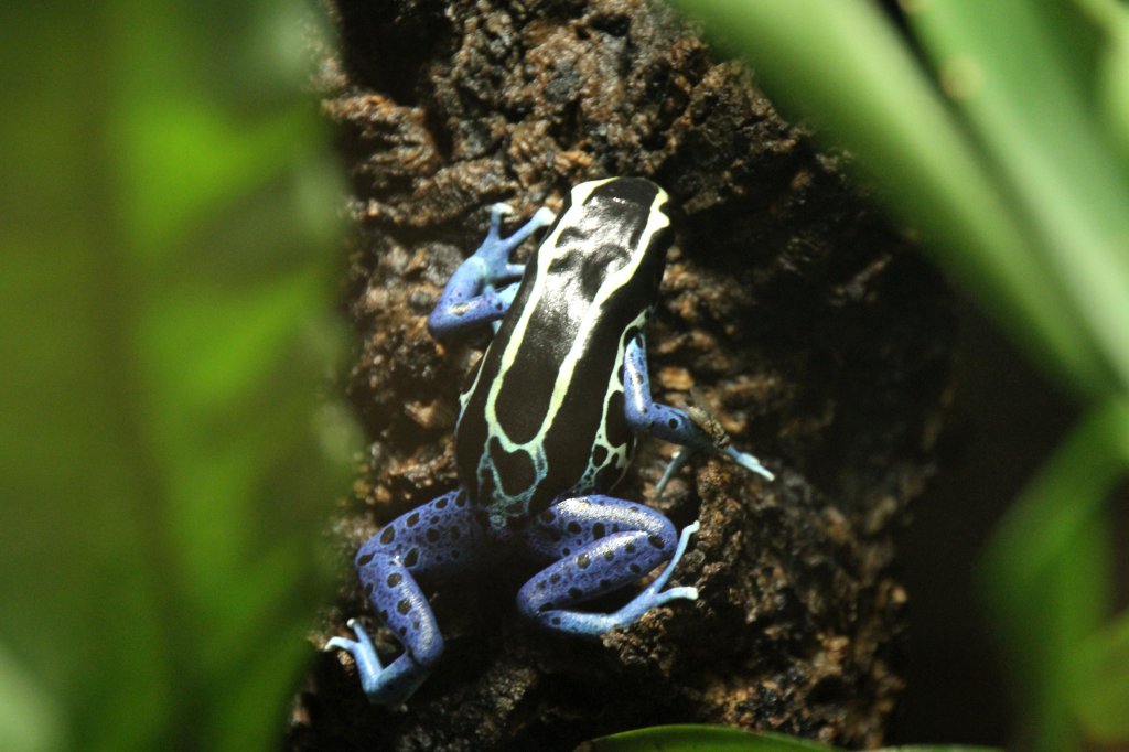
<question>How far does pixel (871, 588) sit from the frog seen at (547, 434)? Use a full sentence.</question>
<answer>In the real scene, the frog seen at (547, 434) and pixel (871, 588) are separated by 4.8 cm, point to point.</answer>
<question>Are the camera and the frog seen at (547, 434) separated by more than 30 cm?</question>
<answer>no</answer>
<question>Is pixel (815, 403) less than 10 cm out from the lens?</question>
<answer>no</answer>
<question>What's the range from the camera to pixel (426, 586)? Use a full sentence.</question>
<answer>The depth of pixel (426, 586) is 13.9 cm.</answer>
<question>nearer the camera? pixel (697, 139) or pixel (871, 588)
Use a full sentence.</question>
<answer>In the depth comparison of pixel (697, 139) and pixel (871, 588), the closer one is pixel (697, 139).</answer>
